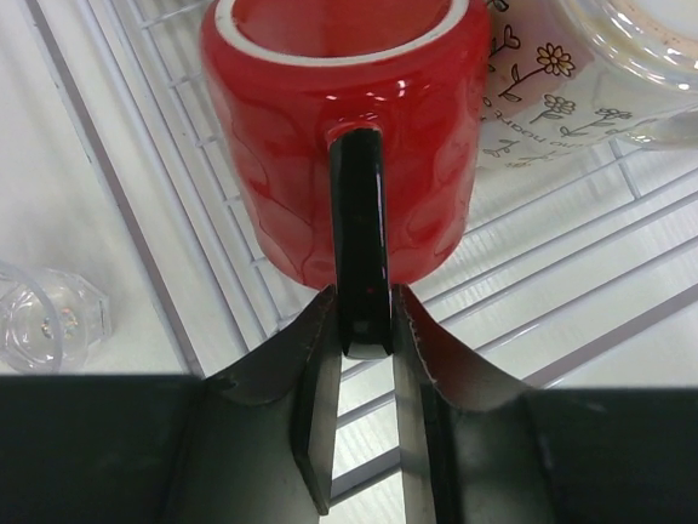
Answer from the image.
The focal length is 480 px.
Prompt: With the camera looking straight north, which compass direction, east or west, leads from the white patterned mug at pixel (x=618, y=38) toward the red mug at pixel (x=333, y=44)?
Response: west

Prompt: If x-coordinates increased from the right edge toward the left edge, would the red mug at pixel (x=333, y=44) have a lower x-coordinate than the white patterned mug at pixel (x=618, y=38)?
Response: no

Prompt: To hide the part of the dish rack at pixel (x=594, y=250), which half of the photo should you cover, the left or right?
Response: right

